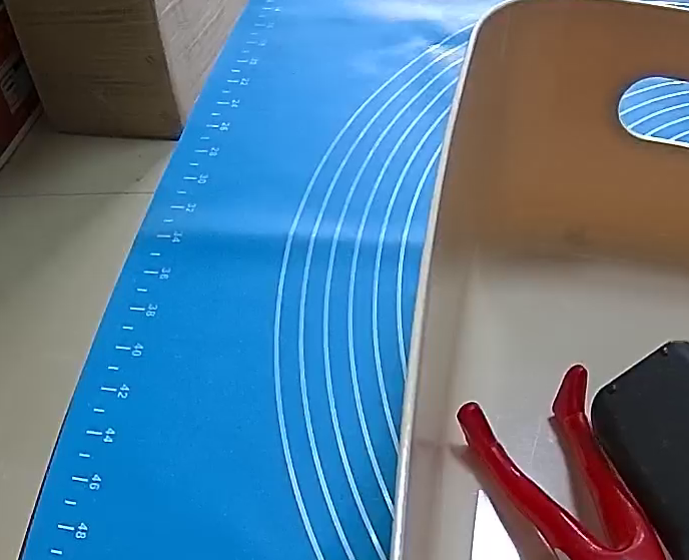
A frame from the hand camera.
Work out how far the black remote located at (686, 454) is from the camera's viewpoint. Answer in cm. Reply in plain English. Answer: In camera coordinates, the black remote located at (686, 454) has a depth of 21.3 centimetres.
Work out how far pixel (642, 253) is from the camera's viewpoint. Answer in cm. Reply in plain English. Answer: In camera coordinates, pixel (642, 253) has a depth of 30.5 centimetres.
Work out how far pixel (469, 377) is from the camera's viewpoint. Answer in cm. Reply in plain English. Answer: In camera coordinates, pixel (469, 377) has a depth of 27.5 centimetres.
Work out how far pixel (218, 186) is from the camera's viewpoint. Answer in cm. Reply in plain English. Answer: In camera coordinates, pixel (218, 186) has a depth of 34.9 centimetres.
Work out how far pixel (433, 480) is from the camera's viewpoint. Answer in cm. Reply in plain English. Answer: In camera coordinates, pixel (433, 480) has a depth of 23.7 centimetres.
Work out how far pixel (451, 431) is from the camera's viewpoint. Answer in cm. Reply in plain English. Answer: In camera coordinates, pixel (451, 431) has a depth of 25.5 centimetres.
